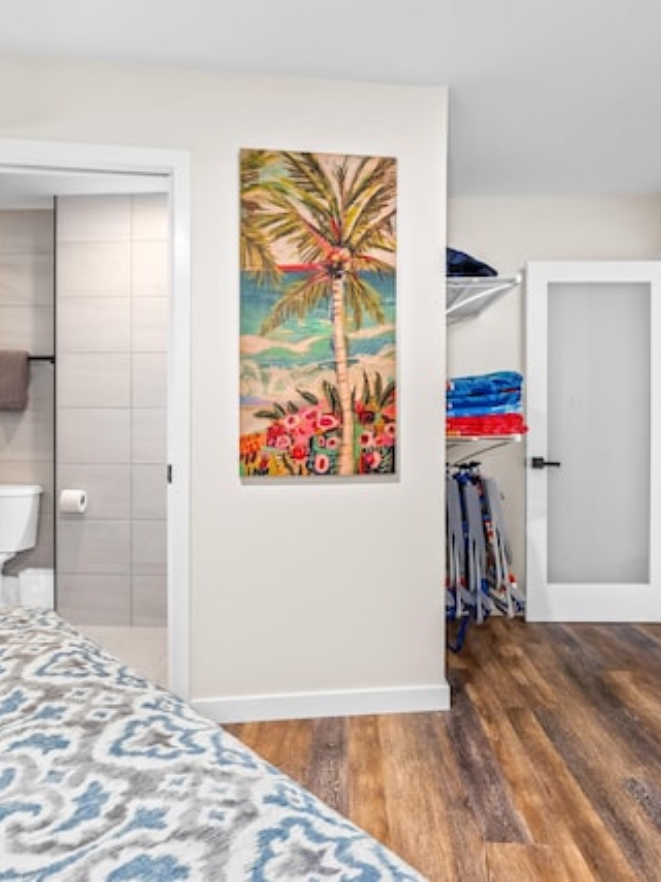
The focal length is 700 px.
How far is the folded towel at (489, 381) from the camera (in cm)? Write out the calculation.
Edge pixels: (448, 386), (523, 378)
Actual size ~ 35.8 cm
Size in the image = sqrt((523 - 448)**2 + (386 - 378)**2) = 75 px
Depth = focal length * actual size / size in the image = 700 * 35.8 / 75 = 334.1 cm
